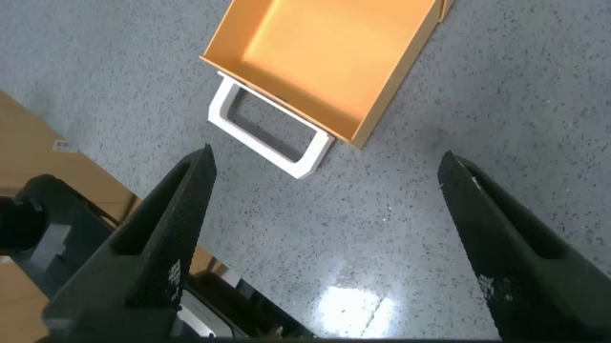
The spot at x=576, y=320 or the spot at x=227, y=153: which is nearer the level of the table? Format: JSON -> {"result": "spot at x=227, y=153"}
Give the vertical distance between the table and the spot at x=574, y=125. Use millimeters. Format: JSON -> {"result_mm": 0}
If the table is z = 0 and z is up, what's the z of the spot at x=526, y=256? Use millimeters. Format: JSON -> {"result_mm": 243}
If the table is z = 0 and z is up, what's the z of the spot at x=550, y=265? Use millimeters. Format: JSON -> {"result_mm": 244}
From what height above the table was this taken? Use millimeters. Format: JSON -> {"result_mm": 333}
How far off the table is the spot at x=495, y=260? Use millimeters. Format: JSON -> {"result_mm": 230}
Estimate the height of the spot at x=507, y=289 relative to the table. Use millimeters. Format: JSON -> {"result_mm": 235}
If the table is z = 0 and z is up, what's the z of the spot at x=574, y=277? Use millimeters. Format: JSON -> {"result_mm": 246}
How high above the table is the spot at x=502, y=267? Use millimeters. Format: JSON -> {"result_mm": 234}
